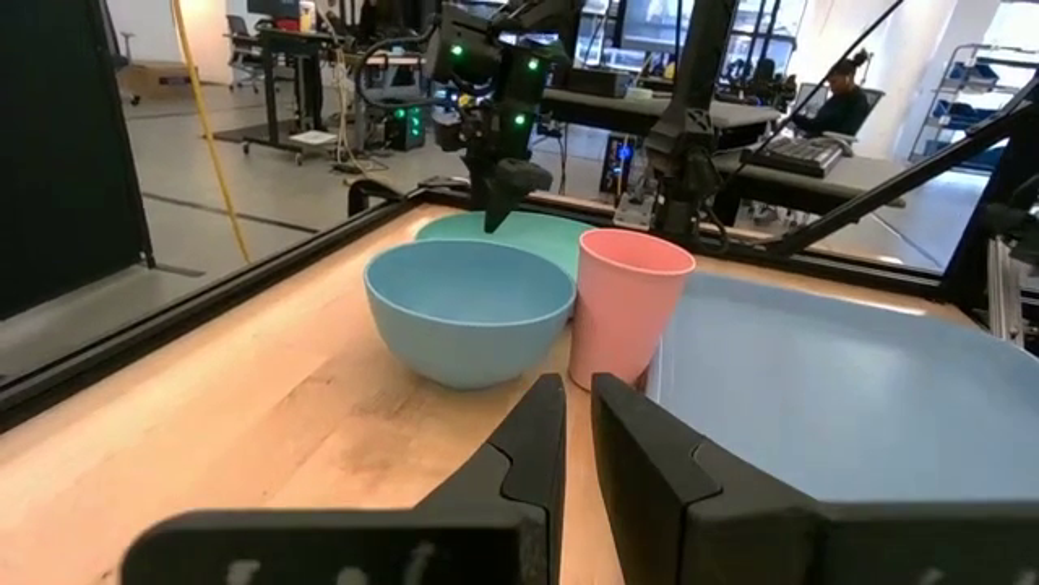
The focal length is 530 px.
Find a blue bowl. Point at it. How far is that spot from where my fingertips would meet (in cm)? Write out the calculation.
Where the fingertips would meet: pixel (572, 390), depth ~ 11.0 cm
Blue bowl: pixel (468, 309), depth ~ 44.3 cm
Forward = object depth - fingertip depth = 44.3 - 11.0 = 33.3 cm
Right of the fingertips ~ -5.7 cm
Down from the fingertips ~ -1.0 cm
Distance = sqrt(forward**2 + right**2 + down**2) = sqrt(33.3**2 + (-5.7)**2 + (-1.0)**2) = 33.8 cm
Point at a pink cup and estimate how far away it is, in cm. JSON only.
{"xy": [632, 301], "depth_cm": 35.4}
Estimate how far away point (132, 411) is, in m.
0.323
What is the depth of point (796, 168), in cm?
107.3
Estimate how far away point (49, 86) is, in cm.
187.4
